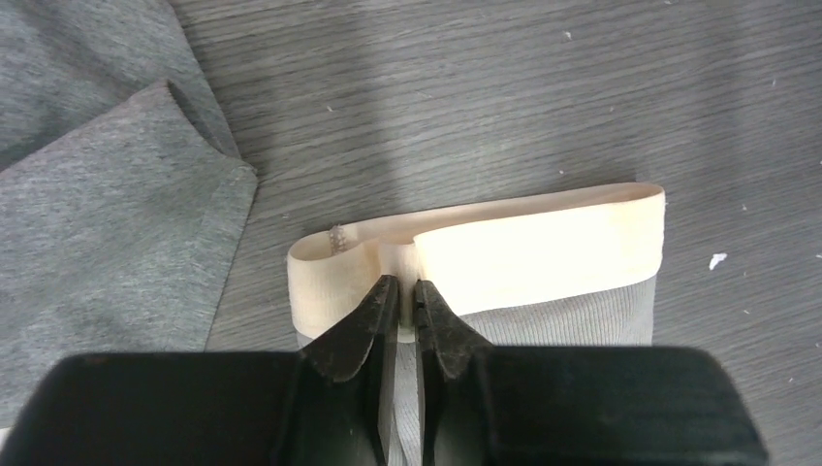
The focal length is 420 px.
fingertips to the pale cream undergarment near <521, 251> ... 0.046 m
Euclidean distance to the grey cloth near <127, 196> from fingertips ... 0.087 m
